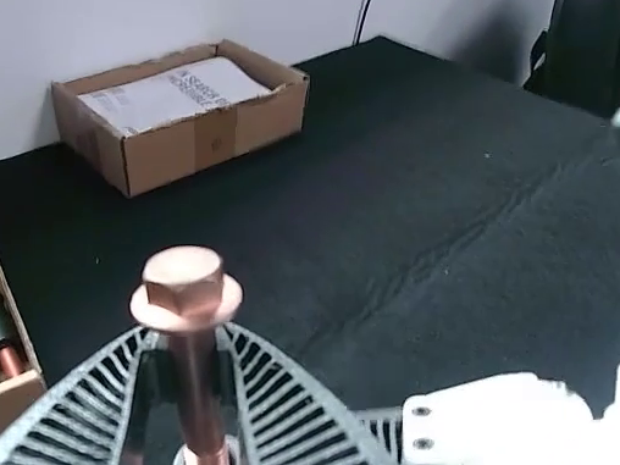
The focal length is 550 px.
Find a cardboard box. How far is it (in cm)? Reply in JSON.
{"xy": [139, 162], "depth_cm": 43.3}
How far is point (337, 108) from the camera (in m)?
0.65
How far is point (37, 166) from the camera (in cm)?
46.3
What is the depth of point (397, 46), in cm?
82.9
